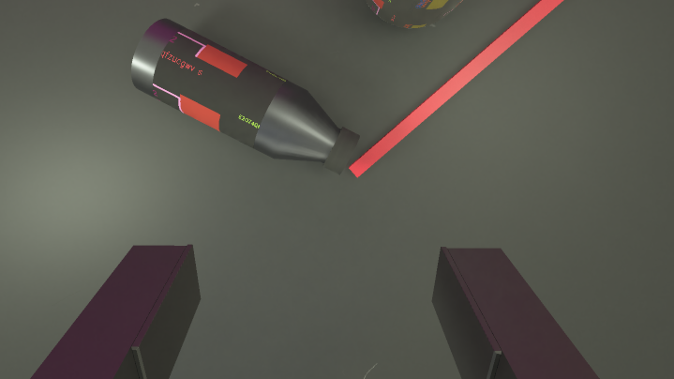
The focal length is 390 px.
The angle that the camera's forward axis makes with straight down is 10 degrees.
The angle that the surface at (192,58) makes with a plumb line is 66 degrees.
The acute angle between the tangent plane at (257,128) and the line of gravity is 68 degrees.
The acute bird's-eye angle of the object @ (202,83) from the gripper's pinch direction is 27 degrees.
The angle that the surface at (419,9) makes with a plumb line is 0 degrees.
